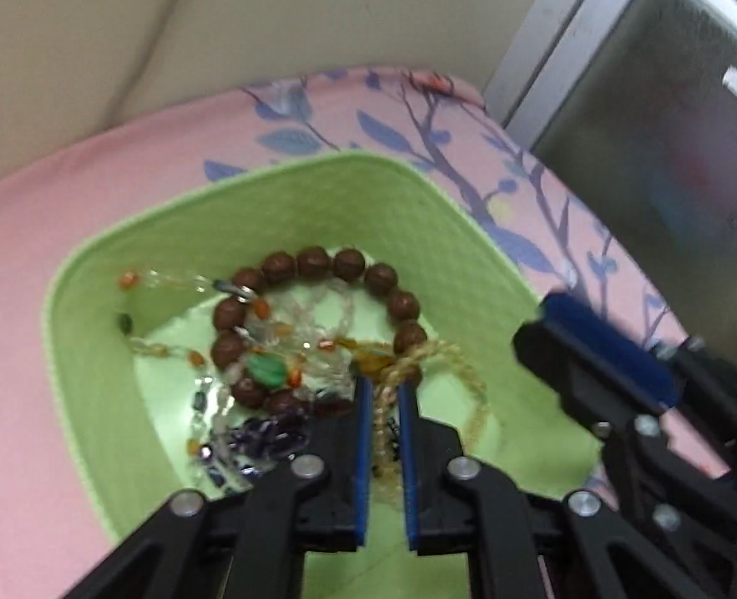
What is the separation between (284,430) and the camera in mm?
136

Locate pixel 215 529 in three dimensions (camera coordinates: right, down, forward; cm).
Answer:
(-3.2, 4.7, 6.5)

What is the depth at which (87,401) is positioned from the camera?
10.1cm

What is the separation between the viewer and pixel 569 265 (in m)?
0.26

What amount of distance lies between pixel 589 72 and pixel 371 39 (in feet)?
0.79

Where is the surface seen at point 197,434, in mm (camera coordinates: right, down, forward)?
(-68, 53, 137)

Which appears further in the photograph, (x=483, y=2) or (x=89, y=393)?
(x=483, y=2)

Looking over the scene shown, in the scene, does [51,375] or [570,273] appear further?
[570,273]

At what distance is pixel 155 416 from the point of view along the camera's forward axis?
0.456ft

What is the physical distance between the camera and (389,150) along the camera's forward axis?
27.7cm

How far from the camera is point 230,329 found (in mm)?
154

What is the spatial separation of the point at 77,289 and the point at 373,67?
0.972ft

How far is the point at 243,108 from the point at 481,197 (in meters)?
0.19

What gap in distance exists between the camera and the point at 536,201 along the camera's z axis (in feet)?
0.94

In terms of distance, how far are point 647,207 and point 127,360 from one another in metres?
0.48

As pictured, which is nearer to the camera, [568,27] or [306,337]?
[306,337]

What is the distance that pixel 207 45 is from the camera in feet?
0.66

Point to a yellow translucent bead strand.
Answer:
(420, 350)
